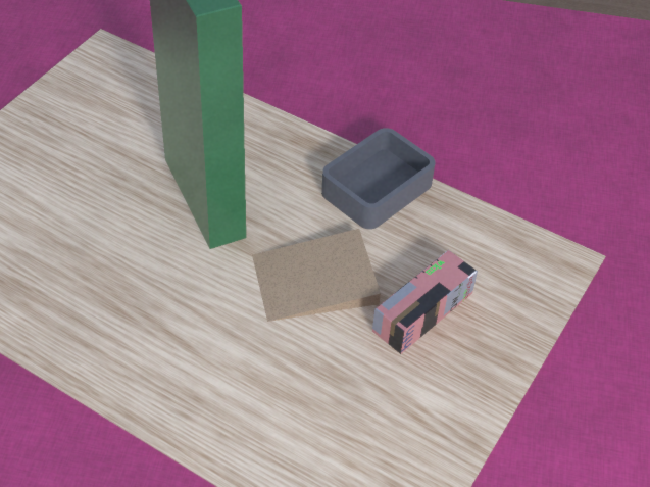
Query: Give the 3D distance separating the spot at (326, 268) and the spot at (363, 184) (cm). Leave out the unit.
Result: 10.2
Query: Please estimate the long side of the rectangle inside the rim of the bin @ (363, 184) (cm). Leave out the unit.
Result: 7.5
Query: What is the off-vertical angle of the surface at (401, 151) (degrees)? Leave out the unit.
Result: 1
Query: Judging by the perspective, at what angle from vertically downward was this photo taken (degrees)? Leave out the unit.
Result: 41
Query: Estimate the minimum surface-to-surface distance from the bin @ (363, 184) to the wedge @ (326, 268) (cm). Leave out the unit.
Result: 1.4
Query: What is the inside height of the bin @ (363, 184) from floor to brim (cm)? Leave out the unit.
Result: 2.2
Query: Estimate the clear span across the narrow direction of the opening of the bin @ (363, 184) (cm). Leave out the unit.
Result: 5.4
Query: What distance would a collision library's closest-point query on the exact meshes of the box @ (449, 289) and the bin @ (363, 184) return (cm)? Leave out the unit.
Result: 7.0
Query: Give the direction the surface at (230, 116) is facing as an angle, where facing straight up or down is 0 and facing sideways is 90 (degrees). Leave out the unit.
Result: 90
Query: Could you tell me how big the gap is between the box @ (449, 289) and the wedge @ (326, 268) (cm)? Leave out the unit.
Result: 1.4
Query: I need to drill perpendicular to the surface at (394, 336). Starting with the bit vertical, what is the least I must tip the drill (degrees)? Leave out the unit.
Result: 90
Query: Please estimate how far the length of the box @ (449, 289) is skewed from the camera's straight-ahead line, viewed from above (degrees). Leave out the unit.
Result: 42
